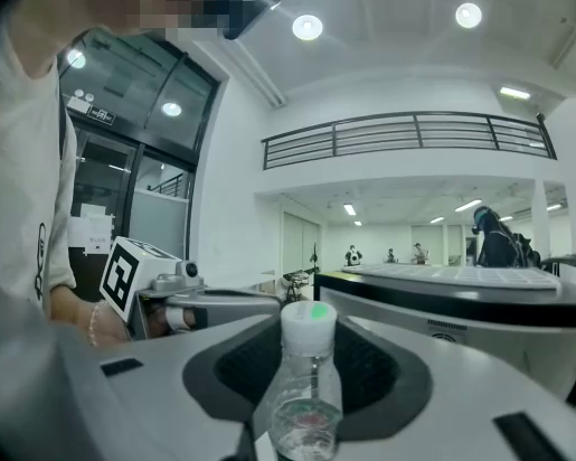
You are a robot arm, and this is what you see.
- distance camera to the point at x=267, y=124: 390 centimetres.
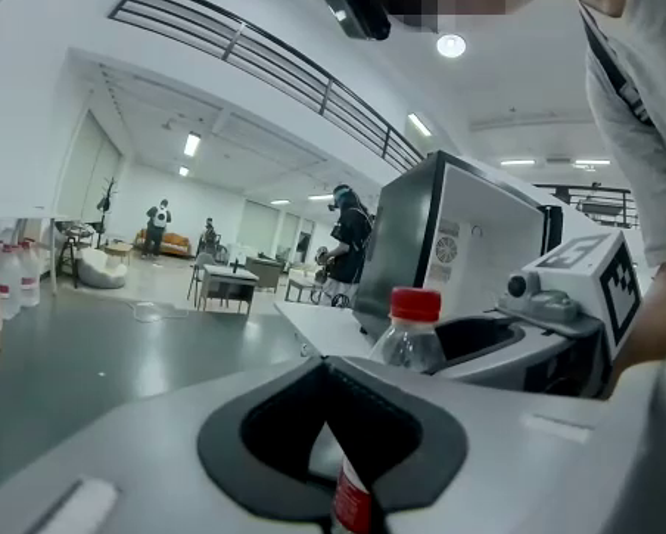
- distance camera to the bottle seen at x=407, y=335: 15 centimetres.
